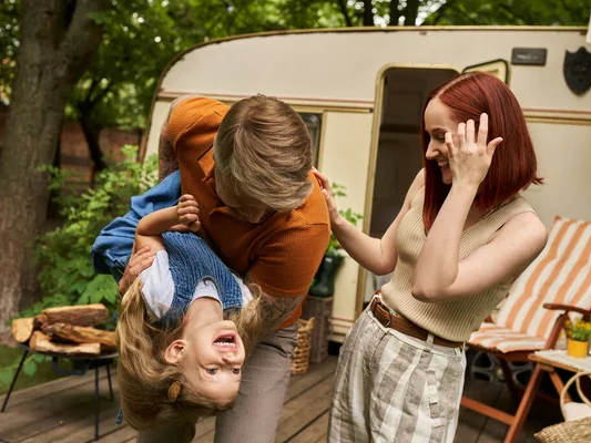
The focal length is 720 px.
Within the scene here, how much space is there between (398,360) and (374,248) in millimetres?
420

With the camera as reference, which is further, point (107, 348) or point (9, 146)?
point (9, 146)

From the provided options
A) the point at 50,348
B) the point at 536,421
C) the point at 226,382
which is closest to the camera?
the point at 226,382

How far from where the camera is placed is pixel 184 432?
2.16 metres

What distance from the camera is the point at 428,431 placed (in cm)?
186

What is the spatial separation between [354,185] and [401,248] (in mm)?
4062

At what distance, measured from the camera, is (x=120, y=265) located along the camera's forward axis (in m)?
2.04

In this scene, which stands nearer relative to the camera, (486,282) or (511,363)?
(486,282)

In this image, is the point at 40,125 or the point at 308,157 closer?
the point at 308,157

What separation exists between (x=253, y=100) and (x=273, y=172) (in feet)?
0.68

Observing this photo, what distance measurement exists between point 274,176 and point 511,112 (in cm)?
59

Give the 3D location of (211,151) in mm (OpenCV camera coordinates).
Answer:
(-226, -189, 1922)

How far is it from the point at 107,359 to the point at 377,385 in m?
2.61

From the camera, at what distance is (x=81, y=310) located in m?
4.32

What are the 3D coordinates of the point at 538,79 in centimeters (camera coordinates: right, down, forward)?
(182, -107, 535)

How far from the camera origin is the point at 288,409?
4.63 m

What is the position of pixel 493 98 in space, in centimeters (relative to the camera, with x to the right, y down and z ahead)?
(48, -30, 171)

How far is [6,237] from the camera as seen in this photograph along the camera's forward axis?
20.6 ft

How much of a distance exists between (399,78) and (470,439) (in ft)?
15.4

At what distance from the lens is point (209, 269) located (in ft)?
5.88

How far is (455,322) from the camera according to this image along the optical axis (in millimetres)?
1861

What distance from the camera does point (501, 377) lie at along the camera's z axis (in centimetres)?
573

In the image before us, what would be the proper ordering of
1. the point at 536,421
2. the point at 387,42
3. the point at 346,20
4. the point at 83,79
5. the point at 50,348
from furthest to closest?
the point at 83,79, the point at 346,20, the point at 387,42, the point at 536,421, the point at 50,348
